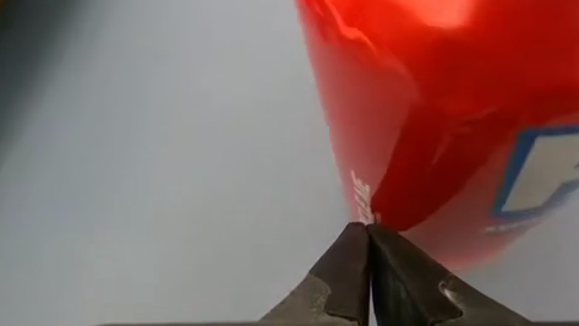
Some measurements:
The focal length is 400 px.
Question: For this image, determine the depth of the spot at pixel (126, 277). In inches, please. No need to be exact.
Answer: I'd estimate 6 inches.

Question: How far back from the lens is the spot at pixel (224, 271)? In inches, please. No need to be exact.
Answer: I'd say 6 inches.

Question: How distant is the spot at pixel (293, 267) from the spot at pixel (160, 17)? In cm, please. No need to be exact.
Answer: About 15 centimeters, straight-line.

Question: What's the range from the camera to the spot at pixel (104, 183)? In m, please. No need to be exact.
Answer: Approximately 0.17 meters.

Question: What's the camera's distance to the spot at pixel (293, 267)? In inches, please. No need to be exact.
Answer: That's 5 inches.

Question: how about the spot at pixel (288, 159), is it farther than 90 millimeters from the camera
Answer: Yes.

